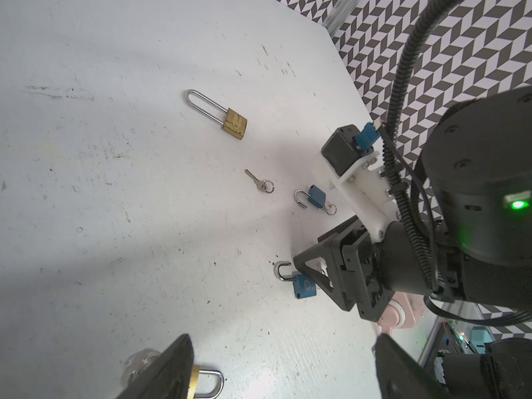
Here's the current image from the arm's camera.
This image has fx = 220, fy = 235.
The side of the gripper that the brass padlock at pixel 234,125 is on is the left.
Using the gripper's own axes, the move from the fingertips to the silver key at pixel 261,183 is two centimetres left, zero centimetres up and twenty centimetres forward.
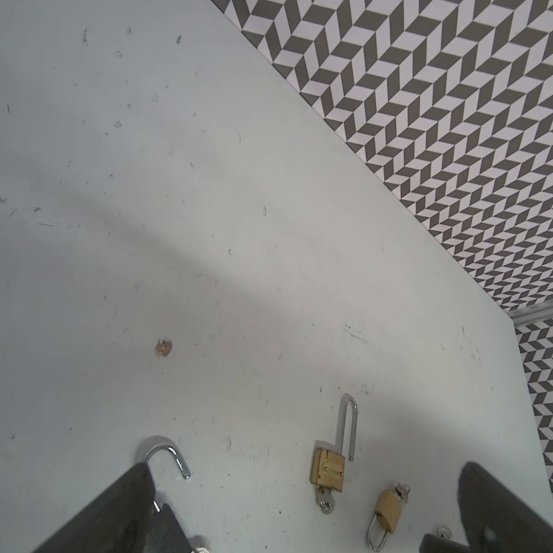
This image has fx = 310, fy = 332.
The side of the gripper that the brass padlock at pixel 328,461 is on is the right.
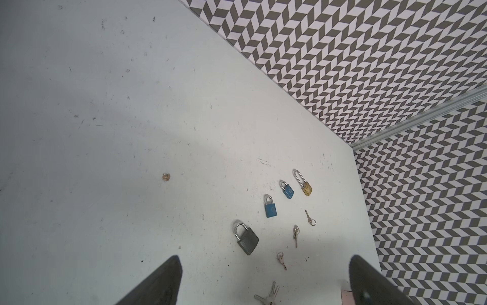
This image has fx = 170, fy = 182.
The side of the gripper that the small key at pixel 279,254 is on is the right.
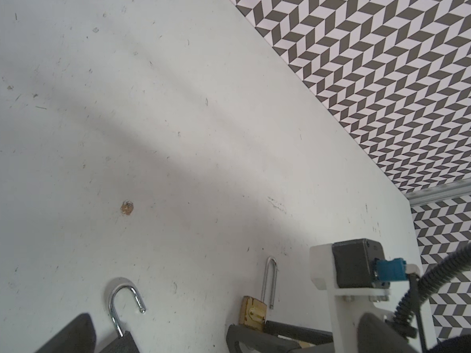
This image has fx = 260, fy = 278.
The side of the gripper that the padlock at pixel 253,309 is on is the right.
